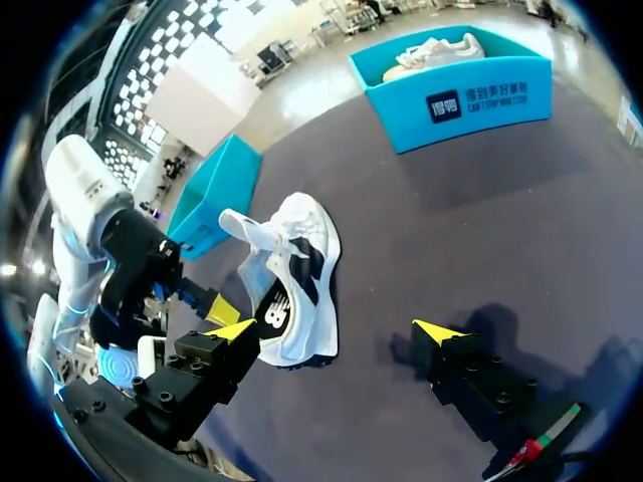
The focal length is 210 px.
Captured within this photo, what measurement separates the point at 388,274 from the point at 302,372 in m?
0.198

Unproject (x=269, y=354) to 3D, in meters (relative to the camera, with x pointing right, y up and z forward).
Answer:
(-0.075, -0.122, 0.209)

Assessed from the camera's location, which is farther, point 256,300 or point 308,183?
point 308,183

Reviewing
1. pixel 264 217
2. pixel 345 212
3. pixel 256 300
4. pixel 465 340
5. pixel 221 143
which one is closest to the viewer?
pixel 465 340

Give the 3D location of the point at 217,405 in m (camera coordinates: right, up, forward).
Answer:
(-0.288, -0.386, 0.346)

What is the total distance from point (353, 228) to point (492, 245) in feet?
0.698

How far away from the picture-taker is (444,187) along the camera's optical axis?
27.9 cm

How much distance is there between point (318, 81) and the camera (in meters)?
3.057

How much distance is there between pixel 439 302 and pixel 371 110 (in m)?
0.466

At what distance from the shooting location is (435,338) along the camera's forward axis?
0.262 feet

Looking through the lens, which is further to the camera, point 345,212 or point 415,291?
point 345,212

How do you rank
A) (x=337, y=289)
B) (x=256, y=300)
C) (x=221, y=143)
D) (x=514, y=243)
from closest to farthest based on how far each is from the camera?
(x=514, y=243) → (x=256, y=300) → (x=337, y=289) → (x=221, y=143)

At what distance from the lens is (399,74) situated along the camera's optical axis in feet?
1.143

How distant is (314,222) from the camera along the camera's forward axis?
32.2 cm

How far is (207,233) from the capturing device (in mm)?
526

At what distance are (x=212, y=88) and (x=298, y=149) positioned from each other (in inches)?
215.58

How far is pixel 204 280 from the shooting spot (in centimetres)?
55.7

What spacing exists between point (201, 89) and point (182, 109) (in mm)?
790

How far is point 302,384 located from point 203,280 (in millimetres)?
474

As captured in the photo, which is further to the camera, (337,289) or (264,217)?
(264,217)

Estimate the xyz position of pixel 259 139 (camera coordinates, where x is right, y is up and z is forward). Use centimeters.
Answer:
(-128.7, 182.7, 308.3)

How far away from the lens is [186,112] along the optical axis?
363.4 centimetres

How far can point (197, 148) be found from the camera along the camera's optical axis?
4701mm
